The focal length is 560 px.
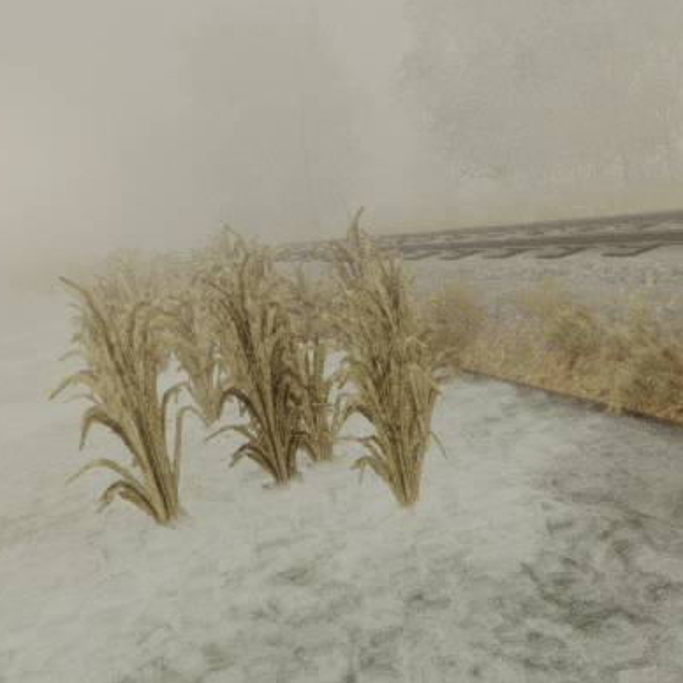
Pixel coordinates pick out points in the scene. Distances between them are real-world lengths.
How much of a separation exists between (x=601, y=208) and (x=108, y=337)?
1129 centimetres

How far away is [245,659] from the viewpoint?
3.10 metres

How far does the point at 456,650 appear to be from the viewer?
110 inches

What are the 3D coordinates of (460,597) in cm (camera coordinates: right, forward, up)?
(63, 309, -132)

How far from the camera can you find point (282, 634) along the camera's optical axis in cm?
320

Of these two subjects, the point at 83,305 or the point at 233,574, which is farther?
the point at 83,305

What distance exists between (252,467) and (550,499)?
105 inches

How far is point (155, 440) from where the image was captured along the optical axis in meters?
4.07

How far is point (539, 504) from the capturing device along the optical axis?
366 cm

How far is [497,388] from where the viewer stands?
17.8 ft

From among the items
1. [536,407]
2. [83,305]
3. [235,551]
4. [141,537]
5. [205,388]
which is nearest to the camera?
[235,551]

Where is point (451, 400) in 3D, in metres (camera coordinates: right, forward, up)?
(1.09, 5.54, -0.55)

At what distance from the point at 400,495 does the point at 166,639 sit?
60.4 inches

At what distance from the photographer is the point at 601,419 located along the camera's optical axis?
4367 mm

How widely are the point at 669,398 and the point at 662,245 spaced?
3.24 m

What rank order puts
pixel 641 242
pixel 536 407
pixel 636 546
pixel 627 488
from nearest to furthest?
pixel 636 546
pixel 627 488
pixel 536 407
pixel 641 242

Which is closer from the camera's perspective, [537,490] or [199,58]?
[537,490]

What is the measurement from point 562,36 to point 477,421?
18.6 meters

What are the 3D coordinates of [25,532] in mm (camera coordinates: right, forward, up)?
(-2615, 5101, -1552)

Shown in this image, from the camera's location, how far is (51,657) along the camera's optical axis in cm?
349

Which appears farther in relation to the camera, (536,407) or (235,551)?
(536,407)

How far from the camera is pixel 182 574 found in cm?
395

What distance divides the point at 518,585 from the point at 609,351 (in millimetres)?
2509
